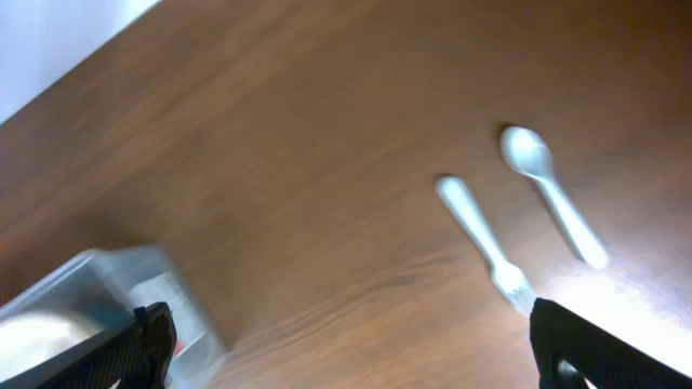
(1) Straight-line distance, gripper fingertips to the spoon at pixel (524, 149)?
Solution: around 32.3 cm
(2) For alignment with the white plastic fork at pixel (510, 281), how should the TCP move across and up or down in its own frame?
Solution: right: 17.2 cm, then down: 16.2 cm
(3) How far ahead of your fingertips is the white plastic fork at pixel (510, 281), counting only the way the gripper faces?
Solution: around 22.0 cm
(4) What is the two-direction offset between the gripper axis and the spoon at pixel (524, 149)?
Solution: right: 18.0 cm, then down: 3.4 cm
